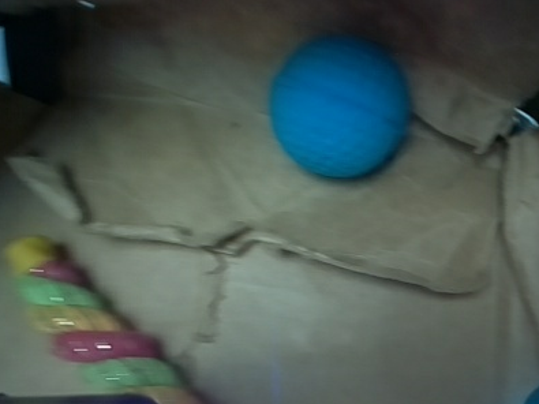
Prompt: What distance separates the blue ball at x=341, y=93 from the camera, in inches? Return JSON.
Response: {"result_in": 4.7}

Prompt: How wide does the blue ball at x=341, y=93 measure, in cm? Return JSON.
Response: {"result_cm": 4.0}

